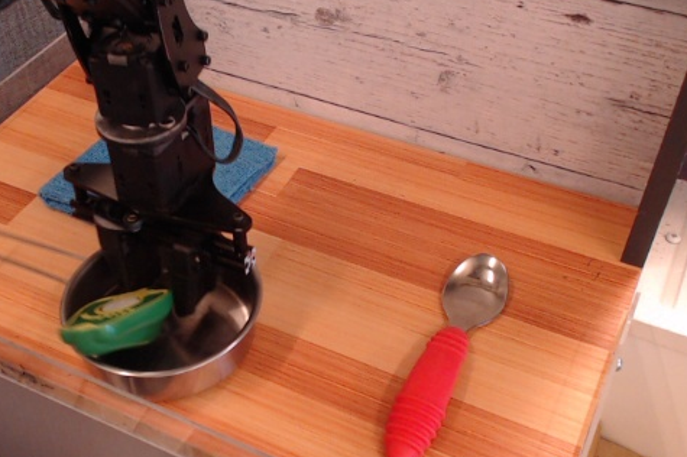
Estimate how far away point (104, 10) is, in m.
0.326
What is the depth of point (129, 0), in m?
0.316
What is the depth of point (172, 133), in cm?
37.7
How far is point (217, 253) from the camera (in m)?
0.412
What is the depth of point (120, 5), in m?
0.313
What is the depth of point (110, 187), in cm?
41.9
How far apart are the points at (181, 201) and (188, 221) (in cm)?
1.4
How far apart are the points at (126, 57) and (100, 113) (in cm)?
3.5
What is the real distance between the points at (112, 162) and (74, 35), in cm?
6.2
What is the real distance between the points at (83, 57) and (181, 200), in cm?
8.0
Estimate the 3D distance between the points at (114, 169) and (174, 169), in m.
0.027
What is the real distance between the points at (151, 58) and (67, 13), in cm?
3.7
